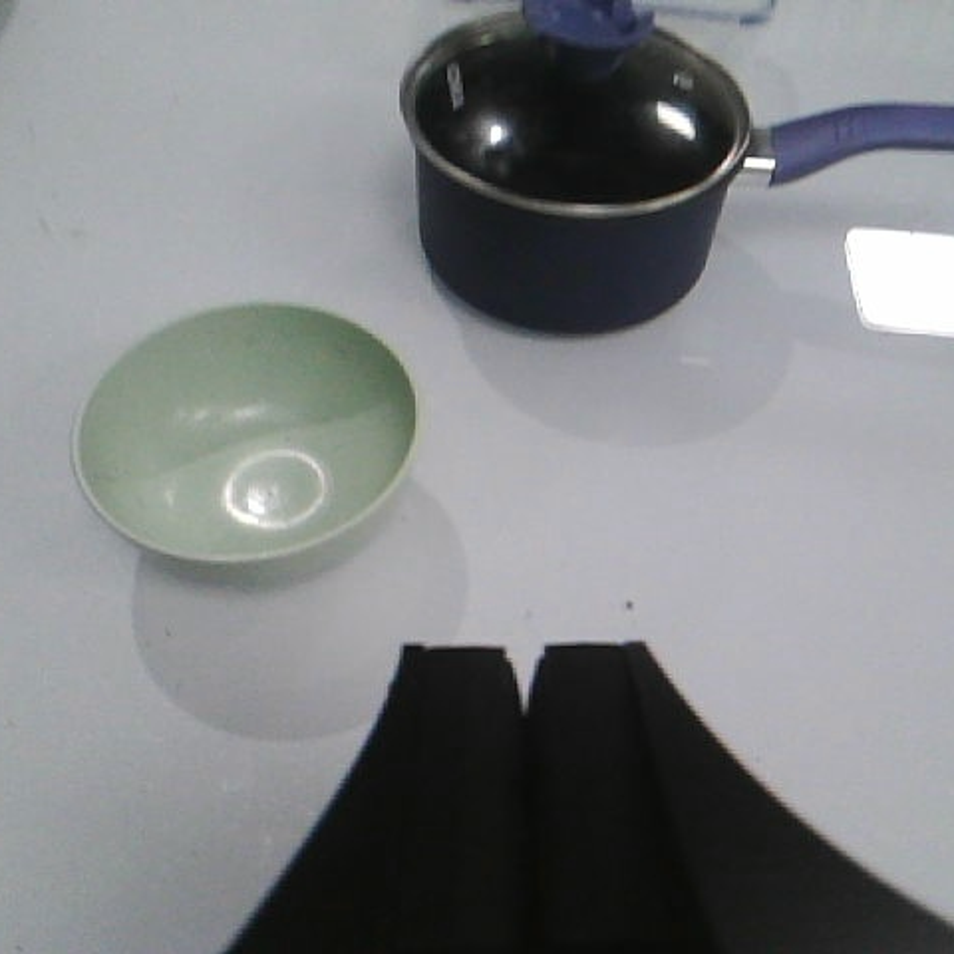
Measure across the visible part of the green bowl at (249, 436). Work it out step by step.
Physical size ≈ 13.3 cm
Edge pixels: (76, 426), (414, 441)
Apparent size = √((414 − 76)² + (441 − 426)²) = 338 px
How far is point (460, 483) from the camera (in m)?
0.450
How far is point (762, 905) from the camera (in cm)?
7.2
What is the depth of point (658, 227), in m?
0.452
